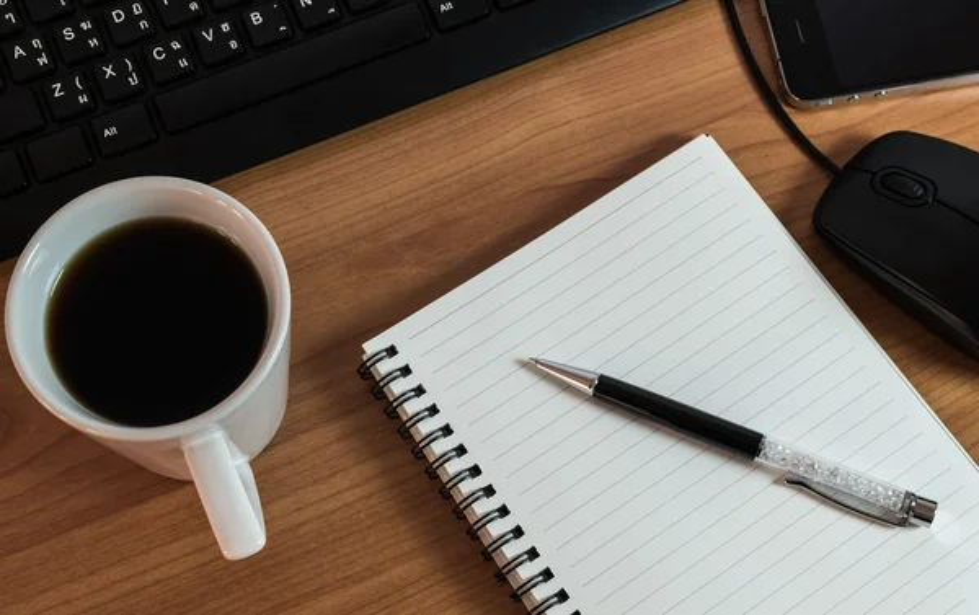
Operator: What is the length of the black pen barrel seen at (681, 416) at its widest or tallest, whichever is longer? Tell me briefly.
Robot: 5.6 centimetres.
Operator: What is the maximum extent of the pen clip seen at (847, 501)? Tell me briefly.
Robot: It measures roughly 4.1 centimetres.
Operator: Could you tell me the width of the black pen barrel seen at (681, 416)? Tell me briefly.
Robot: It's about 0.8 centimetres across.
